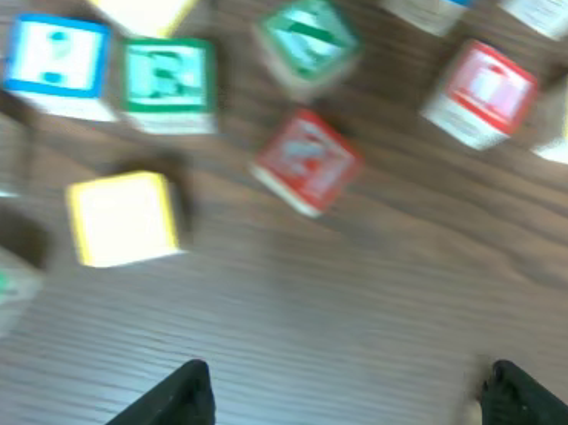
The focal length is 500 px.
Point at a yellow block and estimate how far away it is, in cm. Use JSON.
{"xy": [120, 210], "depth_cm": 18.0}
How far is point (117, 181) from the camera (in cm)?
18.1
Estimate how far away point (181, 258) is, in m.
0.21
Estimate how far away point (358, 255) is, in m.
0.22
